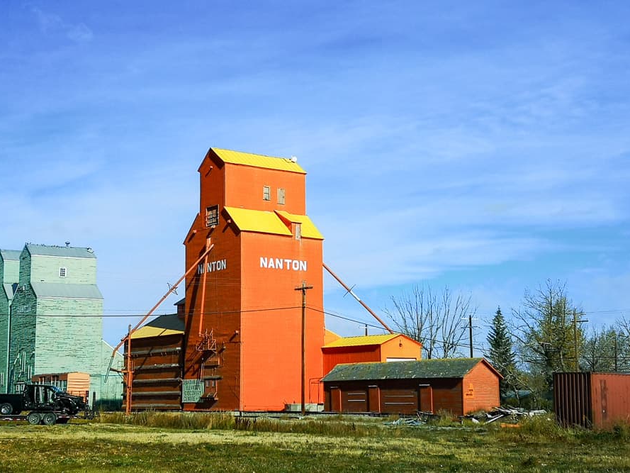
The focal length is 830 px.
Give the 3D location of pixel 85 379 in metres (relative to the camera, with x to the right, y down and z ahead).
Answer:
(-18.03, 11.19, 65.73)

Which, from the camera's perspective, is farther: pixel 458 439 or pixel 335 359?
pixel 335 359

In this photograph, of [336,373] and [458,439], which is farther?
[336,373]

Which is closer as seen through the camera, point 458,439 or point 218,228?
point 458,439

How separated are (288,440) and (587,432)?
449 inches

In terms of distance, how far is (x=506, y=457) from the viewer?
24.1 m

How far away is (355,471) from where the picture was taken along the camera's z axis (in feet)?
68.1

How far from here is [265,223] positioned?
5928 centimetres

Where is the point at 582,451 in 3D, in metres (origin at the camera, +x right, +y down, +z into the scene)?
(8.42, 6.77, 26.12)

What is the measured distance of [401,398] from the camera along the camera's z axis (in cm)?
4952

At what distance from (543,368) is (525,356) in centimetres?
314

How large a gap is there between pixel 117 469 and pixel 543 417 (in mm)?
22635

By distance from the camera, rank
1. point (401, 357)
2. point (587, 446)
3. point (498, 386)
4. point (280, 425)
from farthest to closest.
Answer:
1. point (401, 357)
2. point (498, 386)
3. point (280, 425)
4. point (587, 446)

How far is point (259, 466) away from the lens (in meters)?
21.8

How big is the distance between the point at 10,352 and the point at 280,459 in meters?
62.6

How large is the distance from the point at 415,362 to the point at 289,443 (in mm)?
22147

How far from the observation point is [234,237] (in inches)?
2274

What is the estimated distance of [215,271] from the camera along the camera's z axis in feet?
195

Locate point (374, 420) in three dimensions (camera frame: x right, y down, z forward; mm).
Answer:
(3144, 9695, 43956)

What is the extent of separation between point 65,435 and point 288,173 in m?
32.7

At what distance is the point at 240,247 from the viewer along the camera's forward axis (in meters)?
56.9

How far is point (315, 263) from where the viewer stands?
2399 inches

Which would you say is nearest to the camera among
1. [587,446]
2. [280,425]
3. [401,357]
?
[587,446]
